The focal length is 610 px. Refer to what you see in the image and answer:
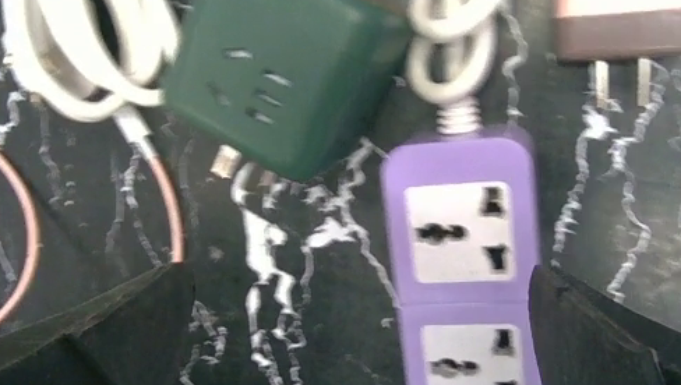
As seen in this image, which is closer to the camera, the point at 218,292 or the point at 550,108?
the point at 550,108

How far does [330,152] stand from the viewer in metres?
0.192

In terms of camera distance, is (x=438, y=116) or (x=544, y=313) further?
(x=438, y=116)

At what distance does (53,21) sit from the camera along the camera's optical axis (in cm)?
22.2

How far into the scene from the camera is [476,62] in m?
0.190

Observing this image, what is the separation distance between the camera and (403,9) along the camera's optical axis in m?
0.218

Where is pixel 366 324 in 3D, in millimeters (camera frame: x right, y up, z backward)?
(11, -55, -250)

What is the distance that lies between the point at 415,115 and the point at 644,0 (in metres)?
0.086

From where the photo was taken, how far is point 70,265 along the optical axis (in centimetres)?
29.0

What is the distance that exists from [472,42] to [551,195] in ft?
0.212

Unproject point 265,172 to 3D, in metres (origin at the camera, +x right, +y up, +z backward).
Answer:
(-0.030, 0.008, -0.248)

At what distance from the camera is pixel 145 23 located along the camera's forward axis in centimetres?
23.6

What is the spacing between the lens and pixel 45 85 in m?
0.225

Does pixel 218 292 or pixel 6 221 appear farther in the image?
pixel 6 221

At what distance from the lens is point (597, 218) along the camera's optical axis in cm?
21.2

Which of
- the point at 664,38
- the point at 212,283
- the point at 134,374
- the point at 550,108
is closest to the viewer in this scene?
the point at 134,374

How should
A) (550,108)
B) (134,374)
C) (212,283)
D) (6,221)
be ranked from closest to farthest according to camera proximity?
(134,374) < (550,108) < (212,283) < (6,221)

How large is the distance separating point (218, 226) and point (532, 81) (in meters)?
0.140

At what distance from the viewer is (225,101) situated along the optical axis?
18.5 cm

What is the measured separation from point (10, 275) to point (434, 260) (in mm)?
216

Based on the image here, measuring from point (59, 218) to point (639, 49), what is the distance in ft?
0.820

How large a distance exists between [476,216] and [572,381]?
89 mm

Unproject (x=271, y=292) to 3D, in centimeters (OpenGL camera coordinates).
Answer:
(-2.9, -4.3, -26.1)
